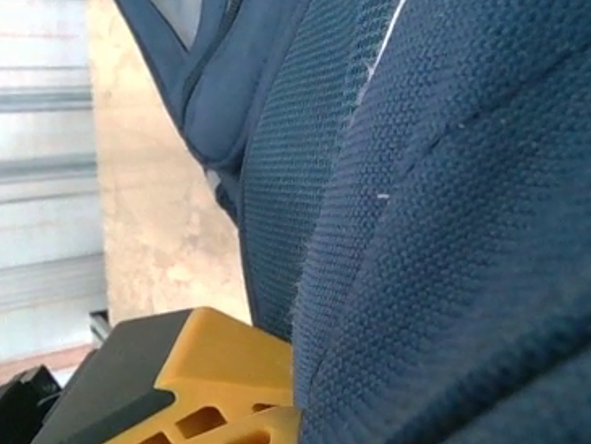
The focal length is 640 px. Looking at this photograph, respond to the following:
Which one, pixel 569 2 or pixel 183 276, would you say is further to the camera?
pixel 183 276

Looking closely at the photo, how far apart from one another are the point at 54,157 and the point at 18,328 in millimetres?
194

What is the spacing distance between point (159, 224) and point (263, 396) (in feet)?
1.317

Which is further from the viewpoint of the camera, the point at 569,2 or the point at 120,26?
the point at 120,26

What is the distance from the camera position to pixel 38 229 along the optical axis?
2.308 ft

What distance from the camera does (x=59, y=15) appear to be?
0.665m

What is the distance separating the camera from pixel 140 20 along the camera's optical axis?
270mm

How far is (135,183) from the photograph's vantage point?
0.570 metres

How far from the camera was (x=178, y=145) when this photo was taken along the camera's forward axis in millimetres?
474

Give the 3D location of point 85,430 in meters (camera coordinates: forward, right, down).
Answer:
(0.143, -0.046, 0.046)

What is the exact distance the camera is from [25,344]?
72.6 cm

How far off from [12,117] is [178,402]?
603 millimetres

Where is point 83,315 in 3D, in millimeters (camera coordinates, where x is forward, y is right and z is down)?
(755, -248, 109)

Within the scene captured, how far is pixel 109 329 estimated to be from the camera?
72.1 centimetres

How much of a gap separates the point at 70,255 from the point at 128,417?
62.6cm

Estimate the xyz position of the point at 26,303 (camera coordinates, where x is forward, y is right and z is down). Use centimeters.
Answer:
(71.6, -29.8, 9.0)

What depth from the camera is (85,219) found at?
72.9 centimetres

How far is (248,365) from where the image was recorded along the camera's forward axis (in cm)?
15.5

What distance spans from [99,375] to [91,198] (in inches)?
23.41

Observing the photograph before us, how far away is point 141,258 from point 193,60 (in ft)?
1.203
